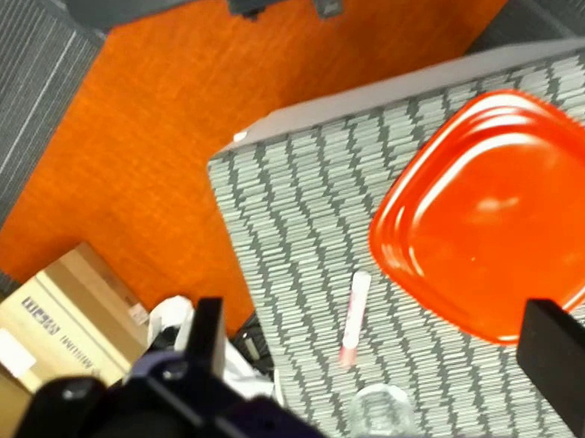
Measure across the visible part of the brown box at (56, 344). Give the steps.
Real span ≈ 31.2 cm
Edges: (17, 378), (125, 285)
Span in pixels = sqrt((125 - 17)^2 + (378 - 285)^2) = 143 px
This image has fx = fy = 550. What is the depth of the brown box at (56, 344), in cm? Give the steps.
Depth = focal length * real span / span in pixels = 550 * 31.2 / 143 = 120.0 cm
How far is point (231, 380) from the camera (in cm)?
135.4
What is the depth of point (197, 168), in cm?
122.3
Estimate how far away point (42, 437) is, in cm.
9.5
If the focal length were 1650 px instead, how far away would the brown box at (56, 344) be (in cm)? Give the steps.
Depth = focal length * real span / span in pixels = 1650 * 31.2 / 143 = 360.0 cm
